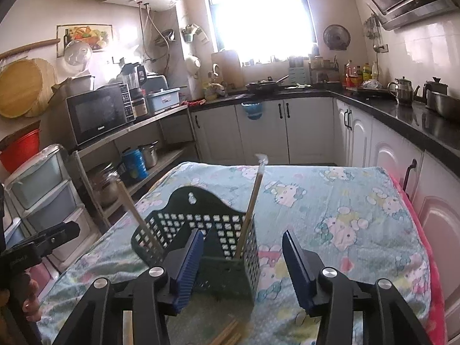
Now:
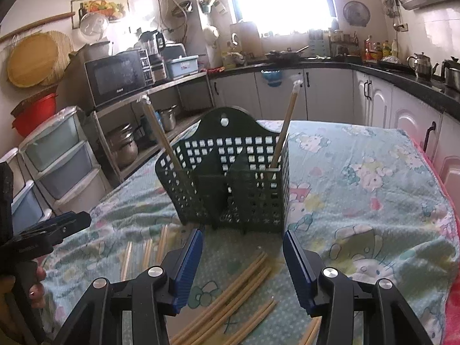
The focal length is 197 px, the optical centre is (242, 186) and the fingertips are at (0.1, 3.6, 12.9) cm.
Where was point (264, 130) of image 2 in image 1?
[230, 210]
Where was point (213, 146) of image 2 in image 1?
[184, 220]
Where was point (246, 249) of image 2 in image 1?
[219, 316]
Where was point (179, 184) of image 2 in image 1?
[156, 252]
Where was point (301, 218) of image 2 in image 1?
[270, 285]
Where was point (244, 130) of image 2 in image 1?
[211, 209]
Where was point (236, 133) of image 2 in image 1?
[204, 211]
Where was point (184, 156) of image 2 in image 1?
[158, 225]
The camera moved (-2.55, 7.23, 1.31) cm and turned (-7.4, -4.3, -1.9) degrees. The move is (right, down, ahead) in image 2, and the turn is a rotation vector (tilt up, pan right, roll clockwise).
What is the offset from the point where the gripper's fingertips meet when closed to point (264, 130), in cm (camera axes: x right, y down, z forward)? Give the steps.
In image 1: (230, 210)
Lens distortion: small
Corrected for the turn = (230, 210) rotated by (7.4, 4.3, 1.9) degrees = (244, 184)
Disparity in y = 184 - 130 = 54 px
Pixels from centre = 184 - 186 = -2 px
Depth = (focal length · move down - pixels from centre · move ahead) / disparity = (197 · 7.23 - (-2) · 1.31) / 54 = (1424.31 - (-2.62)) / 54 = 1426.93 / 54 = 26.4 cm
Right of the camera ≈ 3.0 cm
Down from the camera ≈ -7.7 cm
Offset = (right, down, depth) - fingertips = (3.0, -7.7, 26.4) - (0.1, 3.6, 12.9) = (2.9, -11.3, 13.5) cm
Would the fingertips close on that exact spot? no
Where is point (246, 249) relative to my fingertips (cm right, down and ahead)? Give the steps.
In image 1: (219, 316)
Lens distortion: too large to triangulate
Estimated depth ≈ 25.4 cm
Right of the camera ≈ 0.5 cm
Down from the camera ≈ 8.5 cm
Offset = (right, down, depth) - fingertips = (0.5, 8.5, 25.4) - (0.1, 3.6, 12.9) = (0.4, 4.9, 12.5) cm
Would the fingertips close on that exact spot? no
